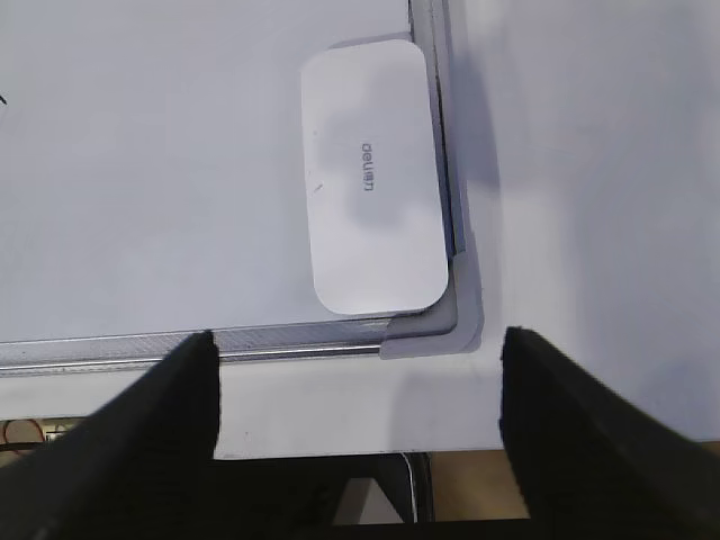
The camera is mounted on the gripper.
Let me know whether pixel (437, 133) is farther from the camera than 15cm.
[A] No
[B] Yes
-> B
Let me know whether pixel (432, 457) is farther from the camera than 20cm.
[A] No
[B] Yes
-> B
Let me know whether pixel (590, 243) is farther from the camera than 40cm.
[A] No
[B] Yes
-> A
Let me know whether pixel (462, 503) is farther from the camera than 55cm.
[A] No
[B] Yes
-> A
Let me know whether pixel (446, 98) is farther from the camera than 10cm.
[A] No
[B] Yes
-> B
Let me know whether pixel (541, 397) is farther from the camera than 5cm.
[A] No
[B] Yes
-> B
